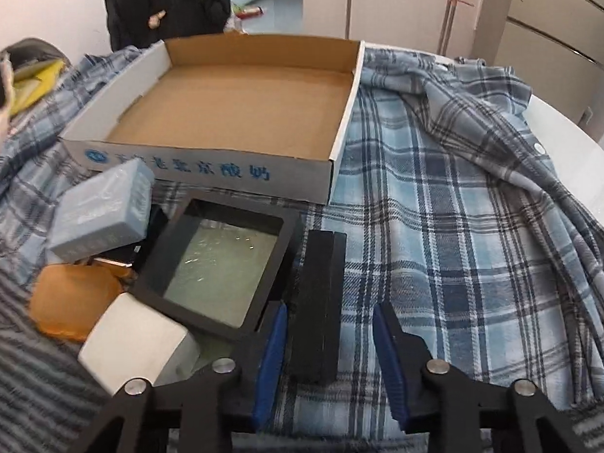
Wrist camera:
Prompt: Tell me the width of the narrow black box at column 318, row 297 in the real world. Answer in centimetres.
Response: ~2.0 cm.

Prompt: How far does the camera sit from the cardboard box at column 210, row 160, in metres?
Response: ~0.169 m.

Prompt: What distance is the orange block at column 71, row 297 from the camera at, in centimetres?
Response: ~11.4 cm.

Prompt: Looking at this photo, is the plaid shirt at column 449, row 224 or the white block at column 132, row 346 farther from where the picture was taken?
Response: The plaid shirt.

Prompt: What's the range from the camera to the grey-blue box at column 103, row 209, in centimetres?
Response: ~12.2 cm.

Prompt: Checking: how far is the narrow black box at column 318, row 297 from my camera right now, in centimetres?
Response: ~12.1 cm.

